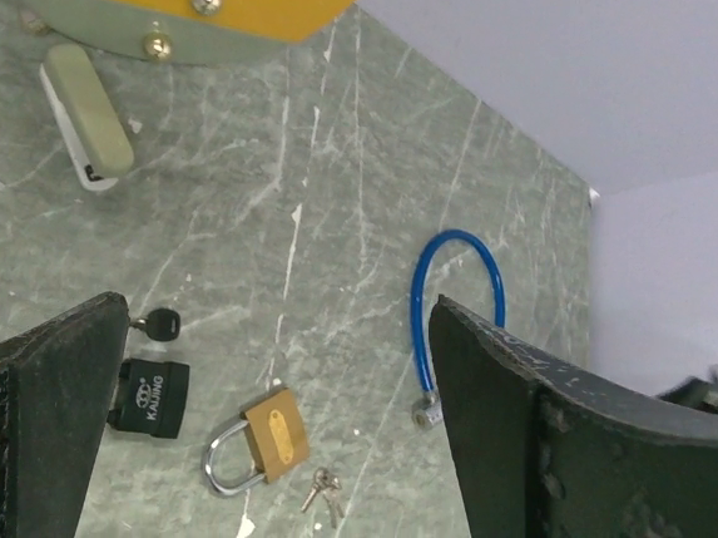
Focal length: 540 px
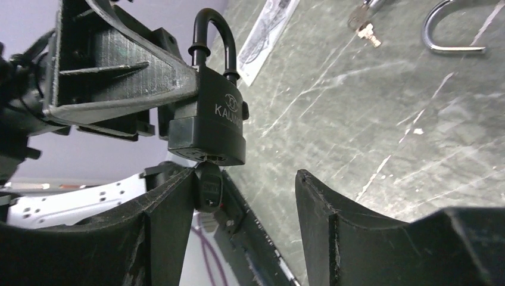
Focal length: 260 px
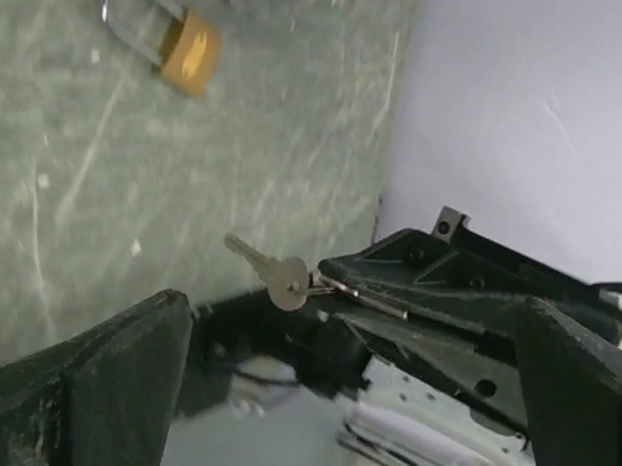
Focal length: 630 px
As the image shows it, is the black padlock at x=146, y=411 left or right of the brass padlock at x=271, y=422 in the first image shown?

left

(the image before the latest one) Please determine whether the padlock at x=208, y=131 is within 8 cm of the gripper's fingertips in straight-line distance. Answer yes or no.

yes

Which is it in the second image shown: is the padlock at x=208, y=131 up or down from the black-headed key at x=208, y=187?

up

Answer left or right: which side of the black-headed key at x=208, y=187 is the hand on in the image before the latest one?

right

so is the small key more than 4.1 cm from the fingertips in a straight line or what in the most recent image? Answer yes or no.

yes

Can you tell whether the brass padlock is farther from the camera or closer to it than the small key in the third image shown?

farther

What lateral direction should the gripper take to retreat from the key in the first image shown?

right

